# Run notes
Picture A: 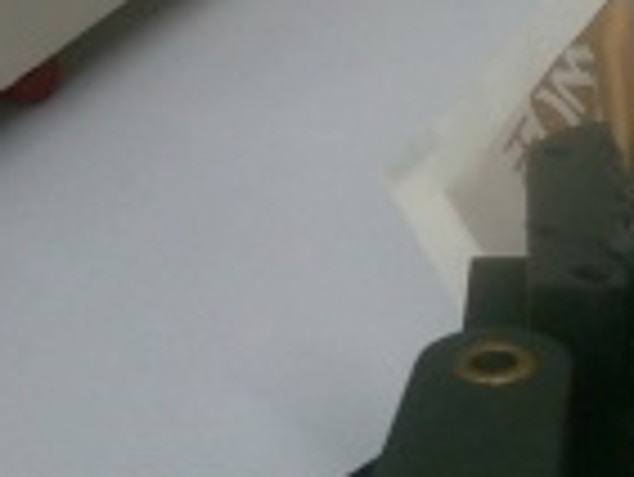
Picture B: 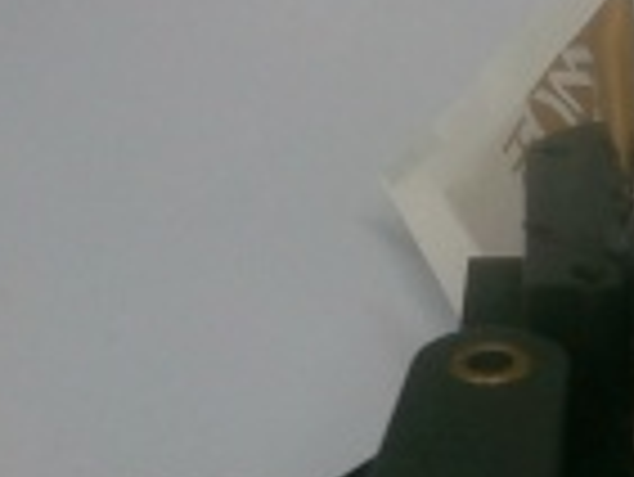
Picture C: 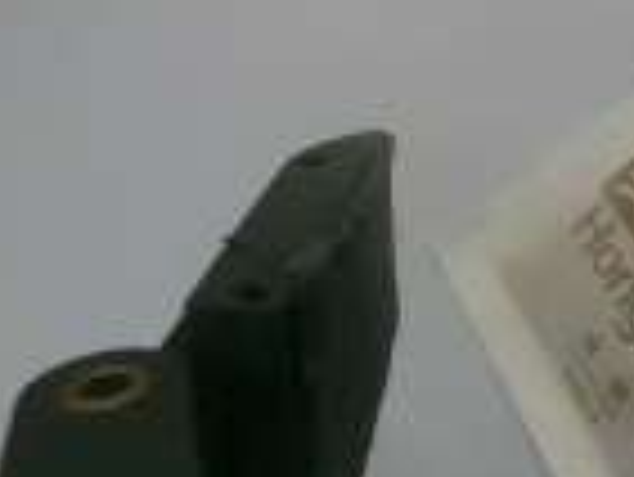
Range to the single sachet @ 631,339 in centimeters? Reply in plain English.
Measured from the camera, the single sachet @ 631,339 is 12.5 cm away.
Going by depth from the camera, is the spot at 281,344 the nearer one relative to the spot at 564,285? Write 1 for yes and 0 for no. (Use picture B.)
0
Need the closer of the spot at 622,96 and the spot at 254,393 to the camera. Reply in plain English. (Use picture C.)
Between the spot at 622,96 and the spot at 254,393, the one more in the foreground is the spot at 254,393.
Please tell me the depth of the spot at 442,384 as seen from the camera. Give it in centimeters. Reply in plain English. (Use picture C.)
The range from the camera to the spot at 442,384 is 14.5 cm.
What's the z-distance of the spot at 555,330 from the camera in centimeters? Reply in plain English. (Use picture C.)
Relative to the camera, the spot at 555,330 sits at a depth of 14.4 cm.
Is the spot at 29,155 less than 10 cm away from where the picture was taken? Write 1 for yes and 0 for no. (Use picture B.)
0
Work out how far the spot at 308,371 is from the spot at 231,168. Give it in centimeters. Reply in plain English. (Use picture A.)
Measured point to point, the spot at 308,371 and the spot at 231,168 are 6.1 cm apart.
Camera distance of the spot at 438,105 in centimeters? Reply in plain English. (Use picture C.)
The spot at 438,105 is at a depth of 17.1 cm.
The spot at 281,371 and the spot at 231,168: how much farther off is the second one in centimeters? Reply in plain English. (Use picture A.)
Measured from the camera, the spot at 231,168 sits behind the spot at 281,371 by 3.8 cm.
